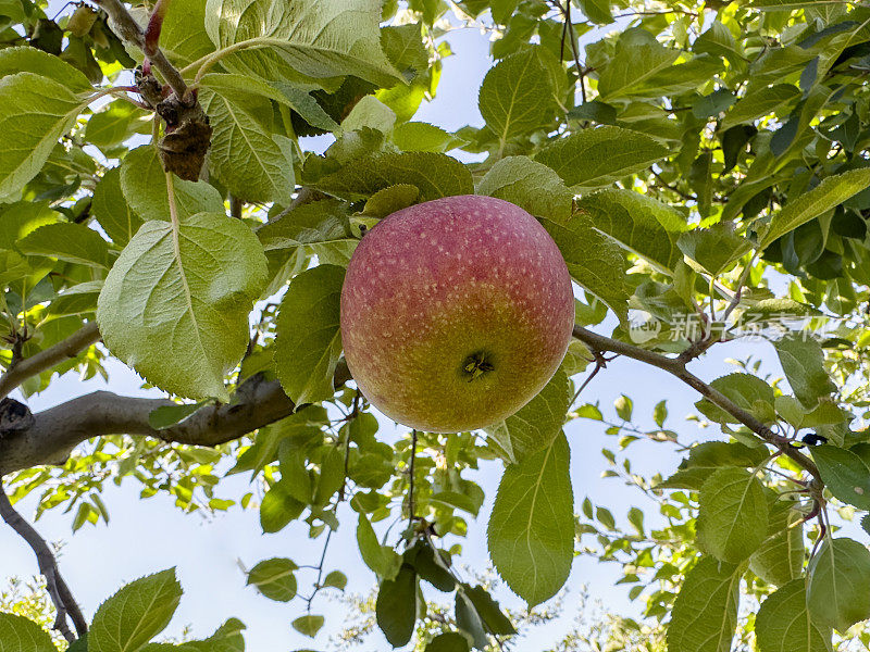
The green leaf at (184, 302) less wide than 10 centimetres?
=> Yes.
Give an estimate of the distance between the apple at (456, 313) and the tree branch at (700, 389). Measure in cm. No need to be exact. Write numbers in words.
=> Sixteen centimetres.
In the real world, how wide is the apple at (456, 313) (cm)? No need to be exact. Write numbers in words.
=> Eight centimetres.
